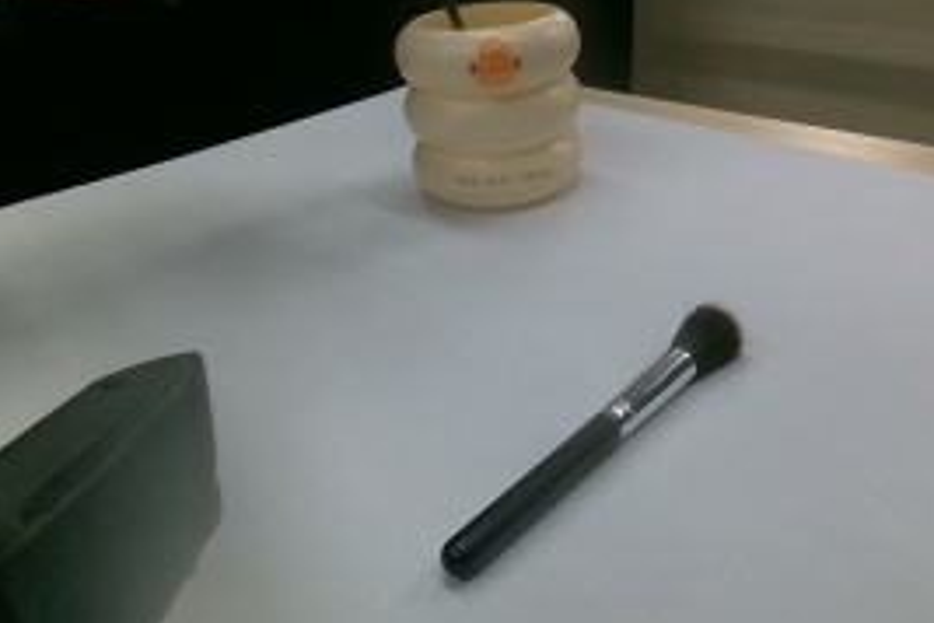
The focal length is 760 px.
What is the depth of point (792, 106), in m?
1.591
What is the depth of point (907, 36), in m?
1.388
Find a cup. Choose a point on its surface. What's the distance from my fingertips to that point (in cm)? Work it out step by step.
Where the fingertips would meet: at (573, 371), depth ~ 11.2 cm
Cup: at (491, 106), depth ~ 39.9 cm
Forward = object depth - fingertip depth = 39.9 - 11.2 = 28.7 cm
Right of the fingertips ~ -2.0 cm
Down from the fingertips ~ -12.2 cm
Distance = sqrt(forward**2 + right**2 + down**2) = sqrt(28.7**2 + (-2.0)**2 + (-12.2)**2) = 31.2 cm
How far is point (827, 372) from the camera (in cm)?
27.9
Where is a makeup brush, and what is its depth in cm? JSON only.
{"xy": [708, 337], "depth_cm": 28.2}
